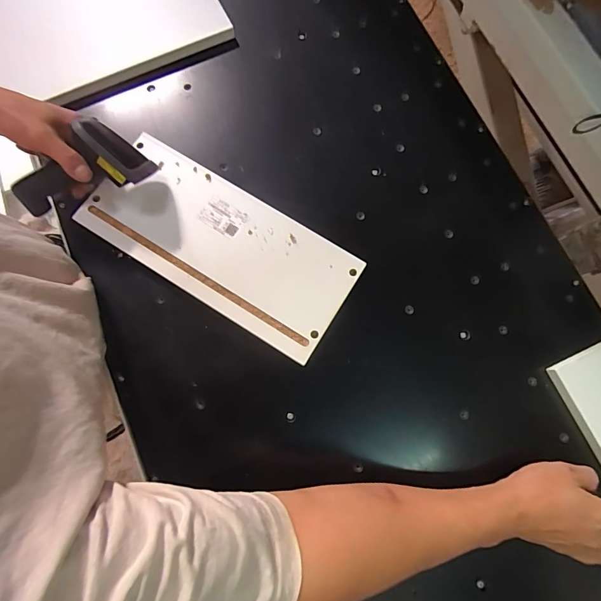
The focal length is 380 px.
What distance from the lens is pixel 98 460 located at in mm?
270

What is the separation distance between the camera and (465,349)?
1.571ft

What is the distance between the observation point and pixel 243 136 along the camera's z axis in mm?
543

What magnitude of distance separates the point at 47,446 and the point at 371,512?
0.263 metres

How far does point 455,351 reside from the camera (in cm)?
47.8

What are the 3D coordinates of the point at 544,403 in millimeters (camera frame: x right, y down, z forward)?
(296, 124, 462)

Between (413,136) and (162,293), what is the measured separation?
408 millimetres

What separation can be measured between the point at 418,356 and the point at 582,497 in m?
0.208

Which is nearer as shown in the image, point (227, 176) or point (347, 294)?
point (347, 294)

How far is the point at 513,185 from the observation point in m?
0.519

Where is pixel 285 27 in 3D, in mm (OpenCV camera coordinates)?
(-23, -418, 582)

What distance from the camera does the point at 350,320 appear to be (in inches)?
18.90

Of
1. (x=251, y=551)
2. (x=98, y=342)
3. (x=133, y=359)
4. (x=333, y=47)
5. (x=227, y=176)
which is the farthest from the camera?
(x=333, y=47)

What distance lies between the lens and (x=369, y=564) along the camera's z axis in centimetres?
31.4

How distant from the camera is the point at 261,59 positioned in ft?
1.863

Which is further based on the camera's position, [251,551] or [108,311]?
[108,311]

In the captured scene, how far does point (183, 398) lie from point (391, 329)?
26.9 centimetres

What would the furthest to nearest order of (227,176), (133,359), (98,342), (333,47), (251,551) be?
(333,47), (227,176), (133,359), (98,342), (251,551)

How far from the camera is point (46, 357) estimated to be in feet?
0.954

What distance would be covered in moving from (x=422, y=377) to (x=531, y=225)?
0.851 ft

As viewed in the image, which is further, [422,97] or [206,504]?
[422,97]

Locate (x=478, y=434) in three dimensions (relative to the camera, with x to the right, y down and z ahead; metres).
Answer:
(0.210, 0.158, 0.450)

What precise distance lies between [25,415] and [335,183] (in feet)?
1.402
